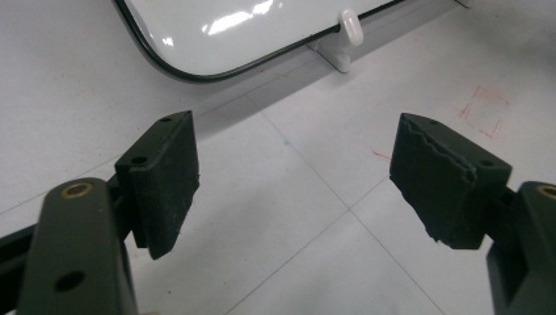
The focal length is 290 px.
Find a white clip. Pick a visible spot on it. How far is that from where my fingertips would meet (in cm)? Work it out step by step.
Where the fingertips would meet: pixel (290, 145), depth ≈ 10.8 cm
White clip: pixel (335, 46), depth ≈ 18.7 cm
Forward = object depth - fingertip depth = 18.7 - 10.8 = 7.9 cm
Right of the fingertips ≈ 3.3 cm
Down from the fingertips ≈ -6.9 cm
Total distance = √(forward² + right² + down²) = √(7.9² + 3.3² + (-6.9)²) = 11.0 cm
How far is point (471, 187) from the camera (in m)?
0.071
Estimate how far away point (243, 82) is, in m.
0.182
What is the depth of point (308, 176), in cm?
15.4
